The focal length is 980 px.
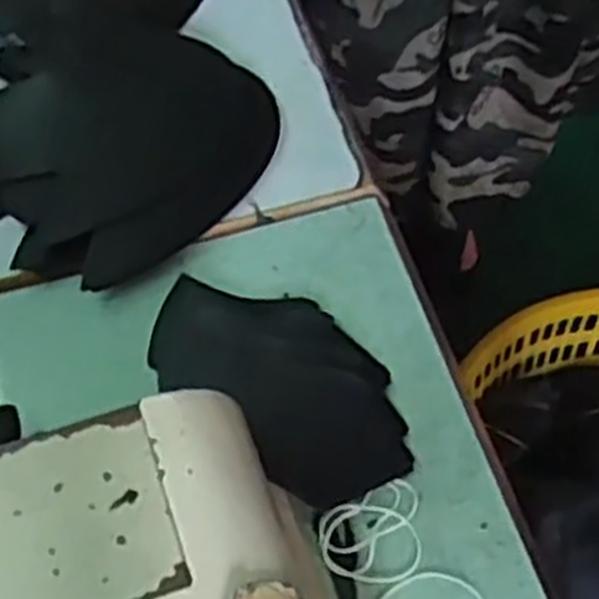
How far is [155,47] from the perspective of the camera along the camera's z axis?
68.6cm

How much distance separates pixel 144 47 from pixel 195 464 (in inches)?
14.34

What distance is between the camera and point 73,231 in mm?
634

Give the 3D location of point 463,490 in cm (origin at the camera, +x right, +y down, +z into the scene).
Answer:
(9.4, 11.1, 55.6)

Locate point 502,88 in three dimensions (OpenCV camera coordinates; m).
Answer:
(0.175, -0.179, 0.864)

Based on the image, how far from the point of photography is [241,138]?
0.64 m

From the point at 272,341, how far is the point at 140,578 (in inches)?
8.37

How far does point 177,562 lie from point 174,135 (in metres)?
0.32

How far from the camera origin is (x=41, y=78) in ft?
2.30

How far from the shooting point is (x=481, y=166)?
89.9cm

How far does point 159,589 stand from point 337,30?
643 mm

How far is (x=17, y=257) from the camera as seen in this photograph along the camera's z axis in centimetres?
63.2

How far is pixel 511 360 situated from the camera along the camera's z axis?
46.03 inches

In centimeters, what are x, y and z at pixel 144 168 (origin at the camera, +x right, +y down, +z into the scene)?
(-10.0, -8.3, 63.7)

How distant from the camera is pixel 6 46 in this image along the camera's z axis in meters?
0.74

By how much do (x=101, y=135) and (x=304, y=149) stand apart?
5.39 inches

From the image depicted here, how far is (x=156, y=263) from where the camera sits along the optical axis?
64.3 cm
